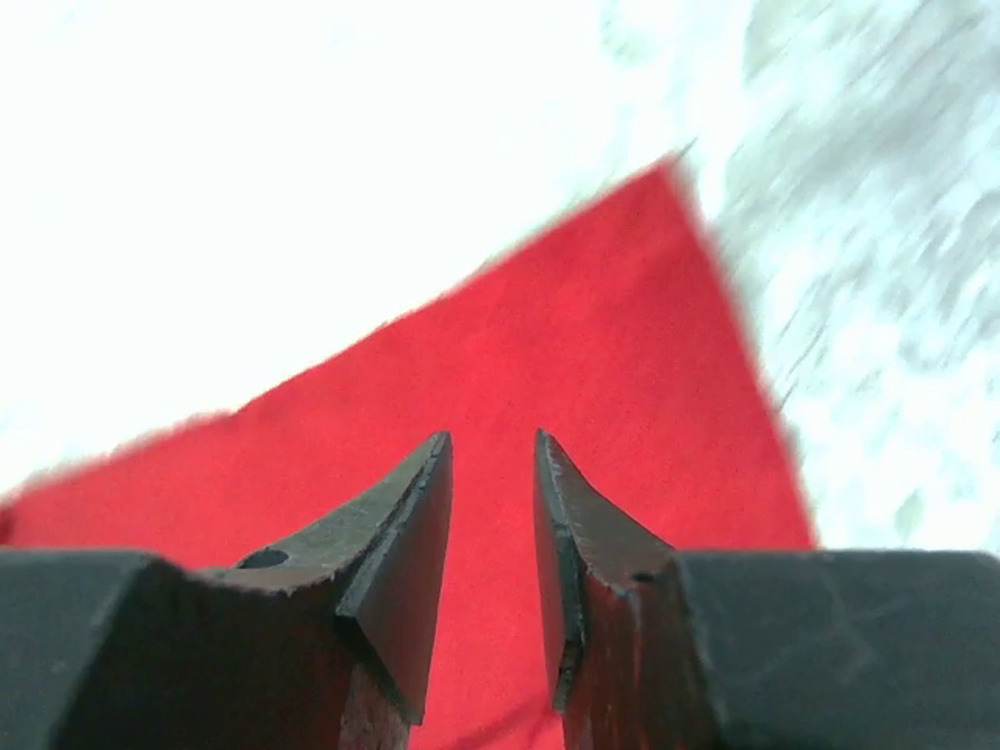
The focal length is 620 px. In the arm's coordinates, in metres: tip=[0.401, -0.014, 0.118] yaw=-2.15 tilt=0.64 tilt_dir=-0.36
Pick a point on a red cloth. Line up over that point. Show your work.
Red cloth: pixel (599, 339)
Where the gripper would land: (544, 352)
Error right in the picture ≈ 0.022 m
Error up in the picture ≈ 0.006 m
Picture right, in the arm's axes = (cos(yaw), sin(yaw)) = (cos(-2.15), sin(-2.15)) = (-0.547, -0.837)
Picture up, in the arm's axes = (-sin(yaw), cos(yaw)) = (0.837, -0.547)
Move = error right * picture right + error up * picture up = 0.022 * (-0.547, -0.837) + 0.006 * (0.837, -0.547) = (-0.007, -0.022) m
Target = tip + move = (0.401, -0.014) + (-0.007, -0.022) = (0.394, -0.036) m
Distance to move = sqrt((-0.007)^2 + (-0.022)^2) = 0.023 m
Already lined up (within 0.02 m)? 0.023 >= 0.02, so no
